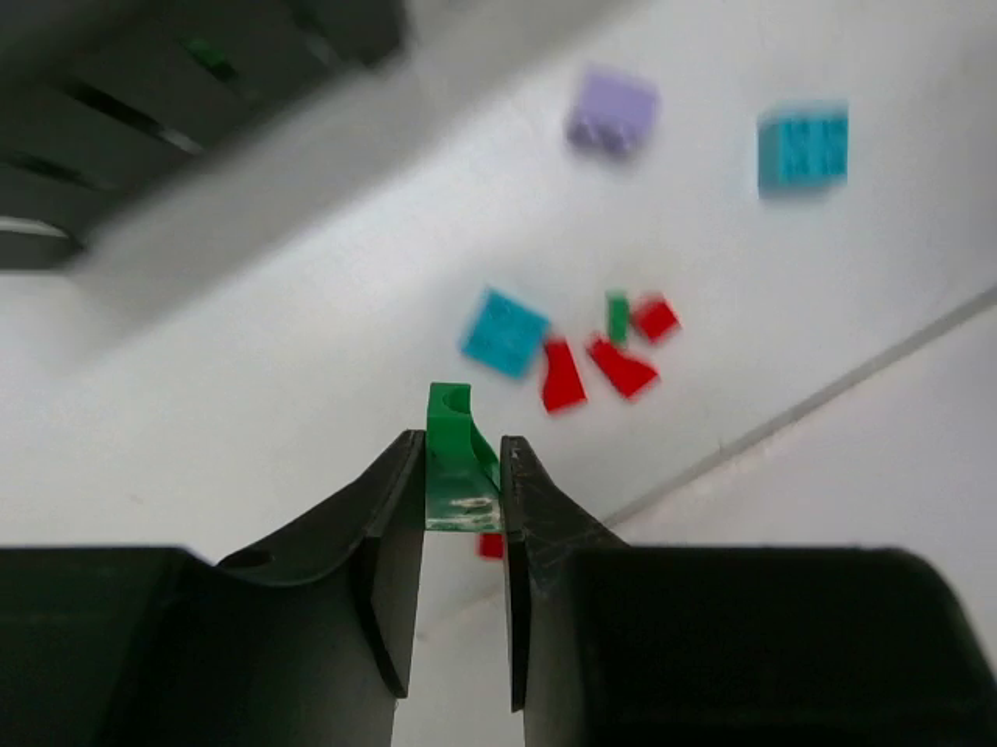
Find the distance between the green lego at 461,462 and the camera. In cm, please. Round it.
15 cm
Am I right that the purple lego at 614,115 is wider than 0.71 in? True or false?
true
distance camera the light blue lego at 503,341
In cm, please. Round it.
27 cm
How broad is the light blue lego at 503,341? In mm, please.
30 mm
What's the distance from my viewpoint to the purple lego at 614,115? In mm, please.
244 mm
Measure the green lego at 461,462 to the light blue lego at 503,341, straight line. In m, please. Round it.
0.12 m
